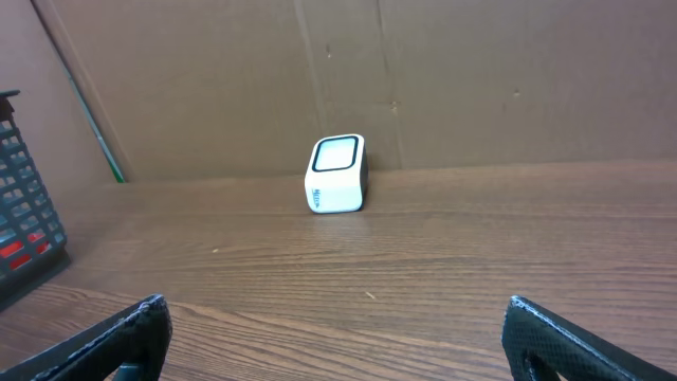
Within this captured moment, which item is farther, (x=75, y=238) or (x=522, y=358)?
(x=75, y=238)

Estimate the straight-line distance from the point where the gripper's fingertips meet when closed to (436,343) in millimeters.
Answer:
245

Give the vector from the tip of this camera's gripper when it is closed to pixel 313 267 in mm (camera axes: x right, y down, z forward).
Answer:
(-27, 65, 342)

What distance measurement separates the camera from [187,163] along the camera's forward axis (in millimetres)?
873

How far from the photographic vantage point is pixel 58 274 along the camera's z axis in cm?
55.8

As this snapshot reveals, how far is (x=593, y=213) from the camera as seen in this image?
41.6 cm

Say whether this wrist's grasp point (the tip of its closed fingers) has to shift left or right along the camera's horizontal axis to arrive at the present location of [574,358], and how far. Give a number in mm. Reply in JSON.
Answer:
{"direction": "right", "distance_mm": 48}

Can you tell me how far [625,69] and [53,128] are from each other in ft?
4.114

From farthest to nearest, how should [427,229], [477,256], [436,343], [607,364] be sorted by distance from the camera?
[427,229] > [477,256] > [436,343] > [607,364]

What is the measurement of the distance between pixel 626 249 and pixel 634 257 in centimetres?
1.4

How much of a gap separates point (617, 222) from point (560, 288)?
5.48 inches

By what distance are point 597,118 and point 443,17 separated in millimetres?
275

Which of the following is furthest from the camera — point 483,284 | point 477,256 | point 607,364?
point 477,256

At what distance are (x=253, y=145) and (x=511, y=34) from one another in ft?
1.751

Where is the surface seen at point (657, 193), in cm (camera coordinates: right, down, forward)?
(40.4, 0.6, 42.6)

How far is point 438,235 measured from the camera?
0.441 m

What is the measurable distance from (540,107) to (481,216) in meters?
0.215

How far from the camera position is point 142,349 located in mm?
82

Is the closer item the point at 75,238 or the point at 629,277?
the point at 629,277

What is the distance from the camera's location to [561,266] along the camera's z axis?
0.350 m

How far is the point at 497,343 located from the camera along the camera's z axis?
287 mm

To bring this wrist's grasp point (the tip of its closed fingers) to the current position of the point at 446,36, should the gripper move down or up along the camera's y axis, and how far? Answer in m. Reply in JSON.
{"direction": "up", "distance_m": 0.273}

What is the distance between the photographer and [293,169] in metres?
0.758

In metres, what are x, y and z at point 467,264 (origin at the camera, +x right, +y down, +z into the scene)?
(0.147, 0.084, 0.383)

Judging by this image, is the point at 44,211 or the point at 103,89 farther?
the point at 103,89

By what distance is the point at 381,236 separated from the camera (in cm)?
46.8

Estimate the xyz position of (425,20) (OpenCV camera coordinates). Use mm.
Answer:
(142, -263, 534)
